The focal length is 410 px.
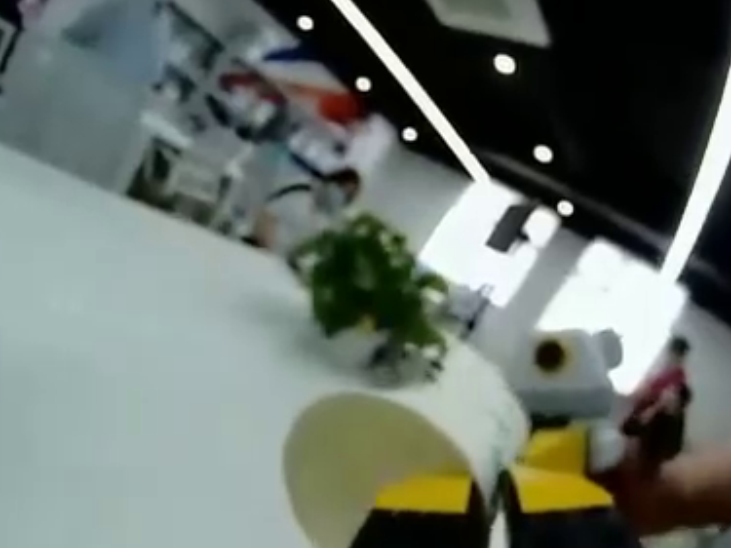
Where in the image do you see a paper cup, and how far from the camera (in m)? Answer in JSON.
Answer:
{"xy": [381, 455], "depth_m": 0.099}

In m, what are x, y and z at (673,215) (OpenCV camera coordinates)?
(3.247, -0.687, 3.535)

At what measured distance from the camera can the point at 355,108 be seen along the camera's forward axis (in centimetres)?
607.9

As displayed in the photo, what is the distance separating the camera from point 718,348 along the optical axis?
3720 mm

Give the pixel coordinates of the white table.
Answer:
[49,377]

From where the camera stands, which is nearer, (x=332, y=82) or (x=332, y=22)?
(x=332, y=22)

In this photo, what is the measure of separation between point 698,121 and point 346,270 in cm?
295.7

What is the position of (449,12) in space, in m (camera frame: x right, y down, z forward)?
(0.444, -1.777, 2.385)

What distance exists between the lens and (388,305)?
832mm

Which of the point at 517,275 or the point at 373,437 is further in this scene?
the point at 517,275

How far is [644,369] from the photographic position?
413.4cm

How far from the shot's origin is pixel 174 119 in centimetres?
436.1

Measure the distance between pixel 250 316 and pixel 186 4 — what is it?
15.387 feet

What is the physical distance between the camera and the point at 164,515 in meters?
0.295

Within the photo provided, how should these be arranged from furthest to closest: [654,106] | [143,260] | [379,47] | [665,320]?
[665,320] → [379,47] → [654,106] → [143,260]

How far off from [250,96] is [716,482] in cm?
560.0

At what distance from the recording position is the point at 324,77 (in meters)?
5.514

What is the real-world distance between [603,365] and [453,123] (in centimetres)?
550.1

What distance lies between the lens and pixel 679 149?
259.2 centimetres
